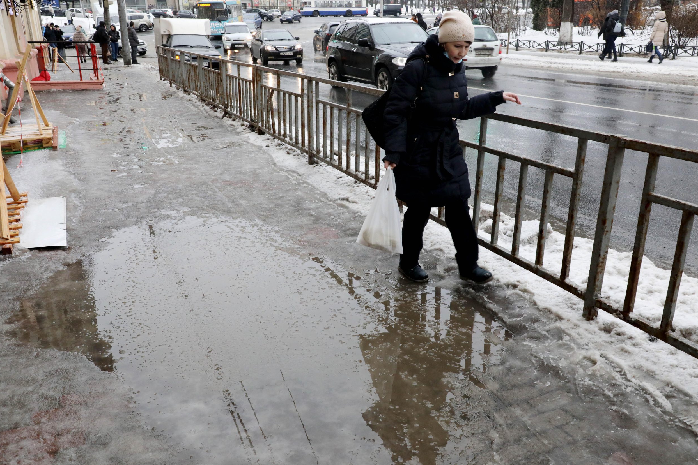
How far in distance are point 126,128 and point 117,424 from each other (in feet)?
30.0

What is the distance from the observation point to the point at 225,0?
178 feet

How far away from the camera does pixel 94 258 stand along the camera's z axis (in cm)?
491

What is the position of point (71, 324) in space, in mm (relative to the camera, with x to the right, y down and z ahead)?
(-1727, 575, 3805)

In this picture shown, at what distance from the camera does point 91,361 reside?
3378 millimetres

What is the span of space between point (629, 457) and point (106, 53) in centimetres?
3300

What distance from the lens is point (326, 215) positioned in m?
5.93

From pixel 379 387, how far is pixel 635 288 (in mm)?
1531

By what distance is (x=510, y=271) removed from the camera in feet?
14.8

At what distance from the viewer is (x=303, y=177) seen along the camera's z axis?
736cm

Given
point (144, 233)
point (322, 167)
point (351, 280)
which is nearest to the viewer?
point (351, 280)

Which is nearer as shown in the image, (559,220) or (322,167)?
(559,220)

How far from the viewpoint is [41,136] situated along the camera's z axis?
8.73 metres

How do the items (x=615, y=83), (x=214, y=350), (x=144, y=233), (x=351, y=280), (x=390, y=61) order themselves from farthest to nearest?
1. (x=615, y=83)
2. (x=390, y=61)
3. (x=144, y=233)
4. (x=351, y=280)
5. (x=214, y=350)

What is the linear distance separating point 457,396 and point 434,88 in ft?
6.40

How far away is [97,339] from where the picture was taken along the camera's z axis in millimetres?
3616

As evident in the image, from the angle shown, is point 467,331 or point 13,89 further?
point 13,89

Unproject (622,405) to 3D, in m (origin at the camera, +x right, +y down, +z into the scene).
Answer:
(1.31, 0.83, 2.94)

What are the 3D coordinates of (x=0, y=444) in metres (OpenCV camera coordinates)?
(-1.53, 0.93, 2.68)

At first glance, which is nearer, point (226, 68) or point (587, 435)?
point (587, 435)

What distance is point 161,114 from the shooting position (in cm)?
1264

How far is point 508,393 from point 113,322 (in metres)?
2.41

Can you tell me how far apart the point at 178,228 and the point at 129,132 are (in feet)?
18.6
